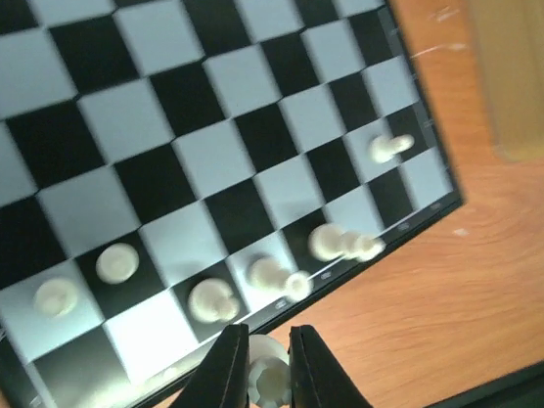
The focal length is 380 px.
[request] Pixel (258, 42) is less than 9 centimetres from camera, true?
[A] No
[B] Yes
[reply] A
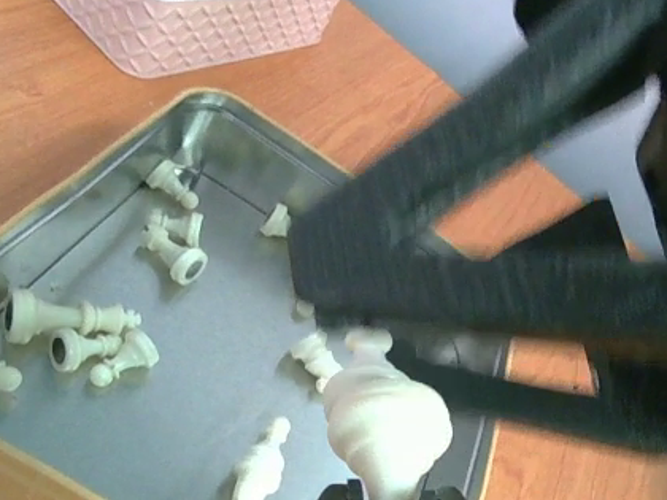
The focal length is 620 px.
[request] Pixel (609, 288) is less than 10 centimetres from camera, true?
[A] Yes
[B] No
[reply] A
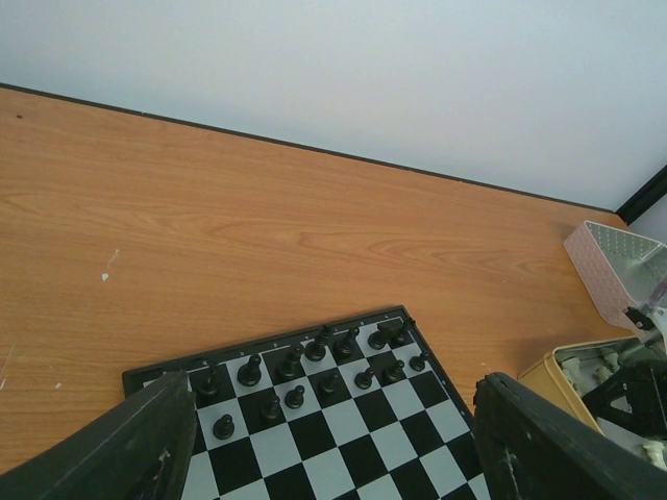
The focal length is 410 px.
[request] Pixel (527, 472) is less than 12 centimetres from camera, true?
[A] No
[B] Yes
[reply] B
